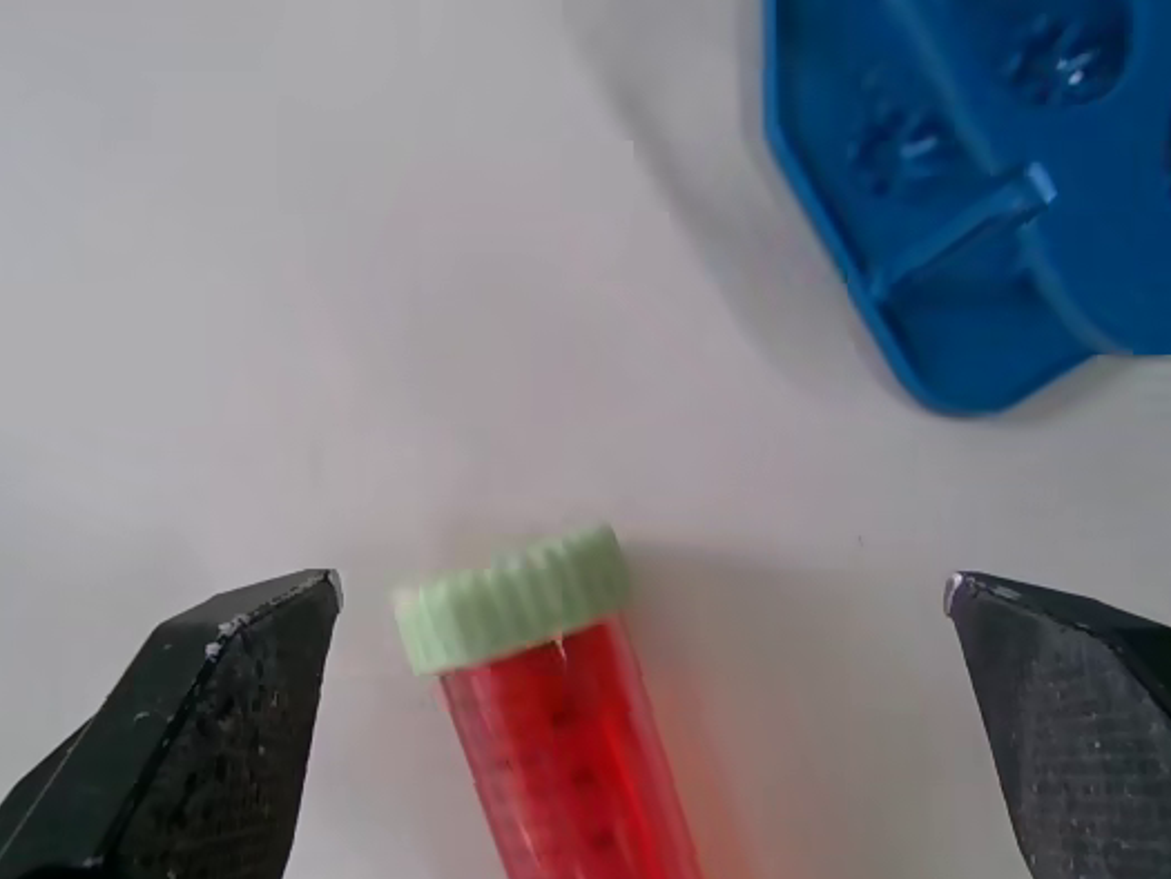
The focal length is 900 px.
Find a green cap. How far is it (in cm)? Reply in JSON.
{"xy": [545, 590], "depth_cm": 12.5}
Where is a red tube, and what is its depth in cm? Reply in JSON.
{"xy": [549, 717], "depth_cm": 12.6}
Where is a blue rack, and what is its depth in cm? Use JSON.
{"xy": [1036, 177], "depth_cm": 10.8}
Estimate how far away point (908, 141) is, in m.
0.142
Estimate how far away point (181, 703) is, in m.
0.066
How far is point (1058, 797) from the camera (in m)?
0.081
